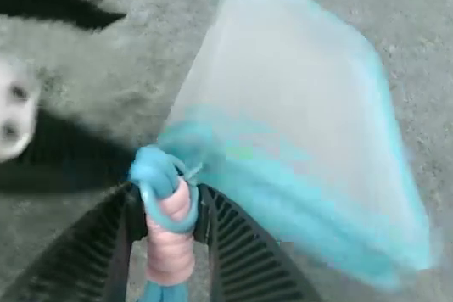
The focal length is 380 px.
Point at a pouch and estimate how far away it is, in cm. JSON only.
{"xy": [296, 142], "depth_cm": 24.3}
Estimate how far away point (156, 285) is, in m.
0.136
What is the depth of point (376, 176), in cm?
25.8
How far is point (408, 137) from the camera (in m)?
0.306
